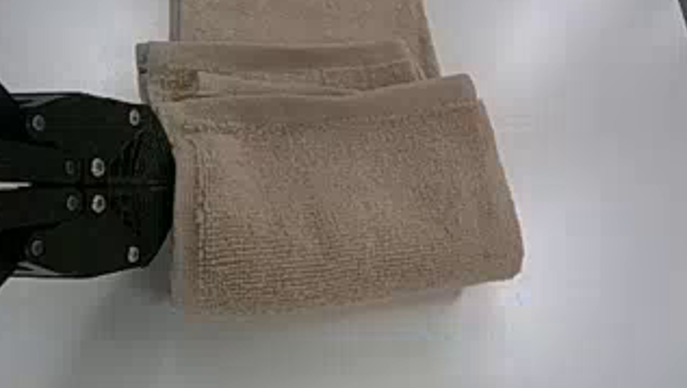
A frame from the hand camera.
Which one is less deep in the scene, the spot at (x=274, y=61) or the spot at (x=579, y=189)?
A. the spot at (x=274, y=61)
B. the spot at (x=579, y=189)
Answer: A.
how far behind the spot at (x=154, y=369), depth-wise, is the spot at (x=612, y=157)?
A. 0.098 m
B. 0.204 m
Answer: B.
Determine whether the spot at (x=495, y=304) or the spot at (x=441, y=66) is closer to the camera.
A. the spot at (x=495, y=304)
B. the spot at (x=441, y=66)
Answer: A.
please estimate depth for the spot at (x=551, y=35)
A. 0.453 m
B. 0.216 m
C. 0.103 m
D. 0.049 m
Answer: A.
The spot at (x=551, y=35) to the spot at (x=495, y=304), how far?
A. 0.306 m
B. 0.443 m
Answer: A.
